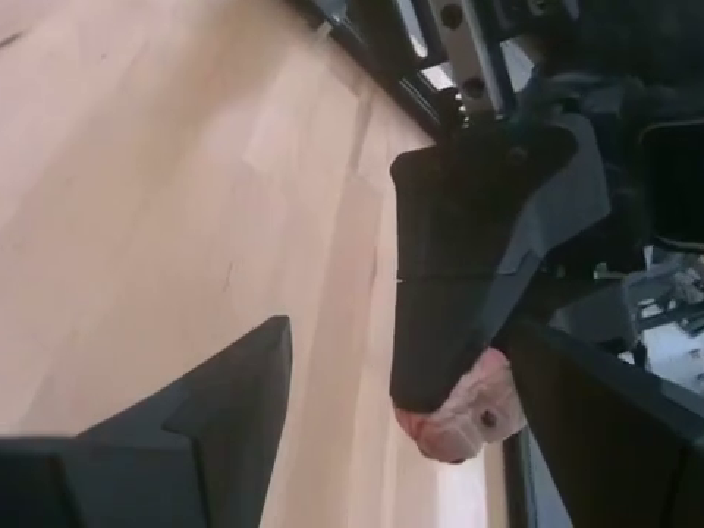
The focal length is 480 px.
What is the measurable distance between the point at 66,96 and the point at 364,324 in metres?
0.247

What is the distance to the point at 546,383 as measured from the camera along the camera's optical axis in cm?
8.5

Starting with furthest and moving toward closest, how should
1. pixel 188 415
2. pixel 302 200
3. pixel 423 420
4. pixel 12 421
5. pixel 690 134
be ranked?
pixel 302 200
pixel 12 421
pixel 690 134
pixel 423 420
pixel 188 415

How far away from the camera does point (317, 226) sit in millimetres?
372

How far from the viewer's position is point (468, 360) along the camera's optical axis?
0.111m

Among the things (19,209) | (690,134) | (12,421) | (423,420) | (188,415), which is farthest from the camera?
(19,209)

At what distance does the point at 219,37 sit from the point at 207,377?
1.181 ft

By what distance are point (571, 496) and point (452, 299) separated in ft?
0.169

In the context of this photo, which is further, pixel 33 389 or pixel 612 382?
pixel 33 389

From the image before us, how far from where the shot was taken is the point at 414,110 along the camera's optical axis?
1.853ft

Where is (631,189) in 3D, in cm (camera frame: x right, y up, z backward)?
(9.0, 2.4, -15.4)

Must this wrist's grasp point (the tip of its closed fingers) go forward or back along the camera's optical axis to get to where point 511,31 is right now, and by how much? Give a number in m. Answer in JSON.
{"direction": "forward", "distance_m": 0.037}

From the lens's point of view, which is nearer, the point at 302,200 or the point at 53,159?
the point at 53,159

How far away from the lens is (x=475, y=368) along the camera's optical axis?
115 mm

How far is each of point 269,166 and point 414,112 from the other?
0.892ft

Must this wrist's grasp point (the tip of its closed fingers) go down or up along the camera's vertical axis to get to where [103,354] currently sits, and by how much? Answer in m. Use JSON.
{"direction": "down", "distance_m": 0.026}

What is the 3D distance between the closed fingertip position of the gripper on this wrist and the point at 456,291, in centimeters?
2.3

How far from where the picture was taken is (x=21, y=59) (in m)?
0.247

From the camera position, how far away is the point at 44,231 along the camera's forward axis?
0.231 m

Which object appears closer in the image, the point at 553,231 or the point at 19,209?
the point at 553,231

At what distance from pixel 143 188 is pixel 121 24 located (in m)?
0.115

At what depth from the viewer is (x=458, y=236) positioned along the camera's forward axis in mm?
129

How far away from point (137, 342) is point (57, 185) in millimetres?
91

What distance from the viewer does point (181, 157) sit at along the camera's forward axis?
0.988 feet

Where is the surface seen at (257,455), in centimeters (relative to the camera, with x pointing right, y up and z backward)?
(-1.6, -3.1, -7.8)

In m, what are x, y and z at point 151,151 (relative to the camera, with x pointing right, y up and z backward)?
(-0.122, 0.068, -0.286)

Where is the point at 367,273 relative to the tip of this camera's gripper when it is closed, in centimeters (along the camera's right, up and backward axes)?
(0.3, 1.0, -28.6)
